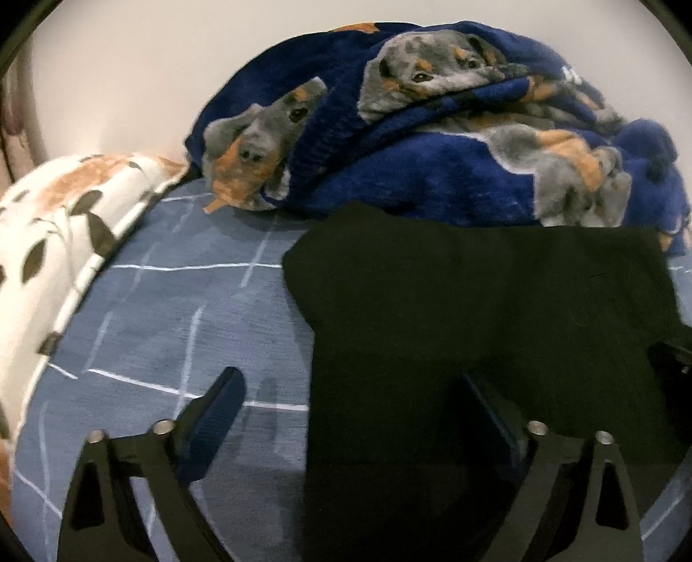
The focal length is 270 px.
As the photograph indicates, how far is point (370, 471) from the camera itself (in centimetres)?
8.1

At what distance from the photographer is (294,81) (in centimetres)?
17.4

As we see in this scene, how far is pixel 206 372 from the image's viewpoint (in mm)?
132

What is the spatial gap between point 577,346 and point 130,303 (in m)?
0.312

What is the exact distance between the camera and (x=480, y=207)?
0.174 meters

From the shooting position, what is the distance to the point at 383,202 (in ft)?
0.607

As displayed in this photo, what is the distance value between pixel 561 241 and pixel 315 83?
20.3cm

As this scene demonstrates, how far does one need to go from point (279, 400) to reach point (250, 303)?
6.7cm

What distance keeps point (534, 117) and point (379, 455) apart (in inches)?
10.98

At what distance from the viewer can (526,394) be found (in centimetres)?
9.2

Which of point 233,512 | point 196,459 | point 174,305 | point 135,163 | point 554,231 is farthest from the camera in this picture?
point 135,163

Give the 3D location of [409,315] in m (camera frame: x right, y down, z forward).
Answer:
(0.029, 0.015, 0.122)

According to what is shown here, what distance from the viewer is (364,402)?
9.9 cm

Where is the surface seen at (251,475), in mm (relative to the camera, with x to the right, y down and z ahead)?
(-43, 86, 94)

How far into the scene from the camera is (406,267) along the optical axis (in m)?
0.136

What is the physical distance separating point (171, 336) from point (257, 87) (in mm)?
217

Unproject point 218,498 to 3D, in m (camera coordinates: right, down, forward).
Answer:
(-0.058, 0.097, 0.084)

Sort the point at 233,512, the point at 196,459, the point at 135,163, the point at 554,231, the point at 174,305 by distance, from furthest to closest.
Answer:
the point at 135,163
the point at 174,305
the point at 554,231
the point at 233,512
the point at 196,459

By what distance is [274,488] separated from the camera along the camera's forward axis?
3.57 inches

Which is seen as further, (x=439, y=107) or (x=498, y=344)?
(x=439, y=107)

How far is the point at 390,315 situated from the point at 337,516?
0.089m

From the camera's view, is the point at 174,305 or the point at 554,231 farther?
the point at 174,305

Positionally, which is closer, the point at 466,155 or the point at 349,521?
the point at 349,521
